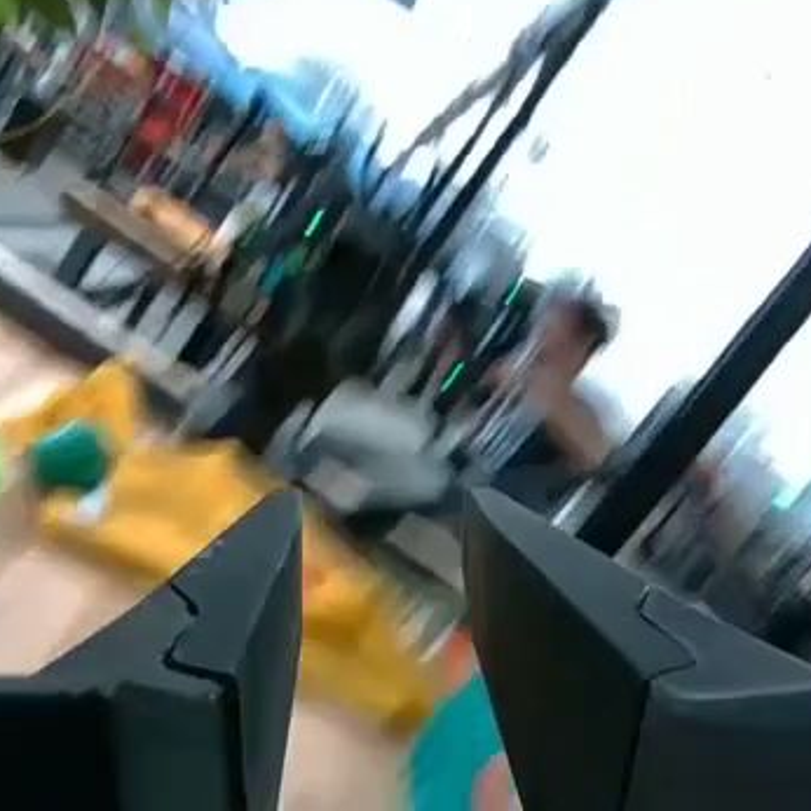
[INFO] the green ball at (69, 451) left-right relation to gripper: Left
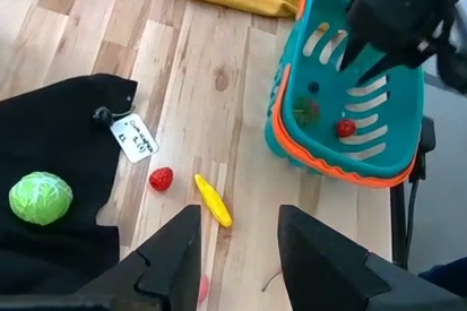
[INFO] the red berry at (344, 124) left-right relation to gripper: Right
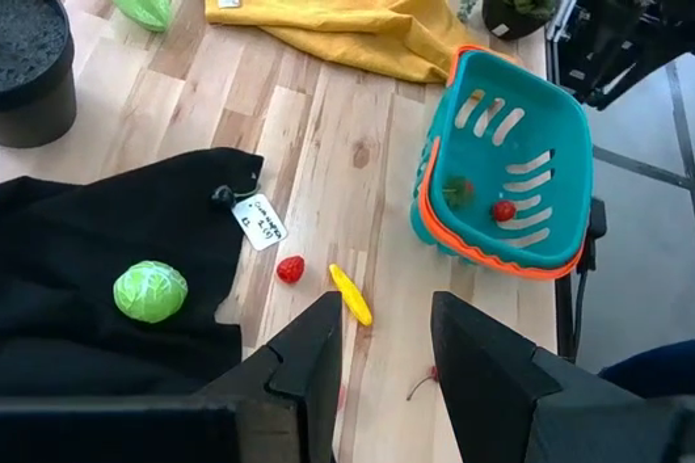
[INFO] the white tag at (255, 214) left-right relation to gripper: Left
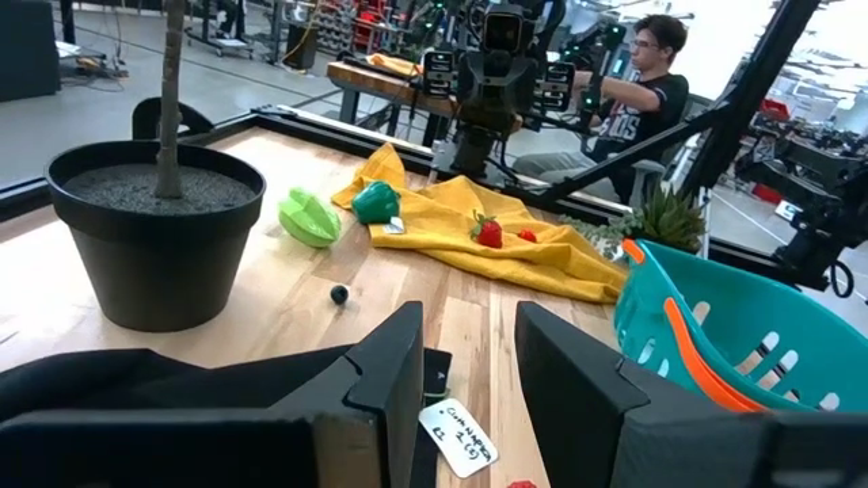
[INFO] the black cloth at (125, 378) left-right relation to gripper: Left
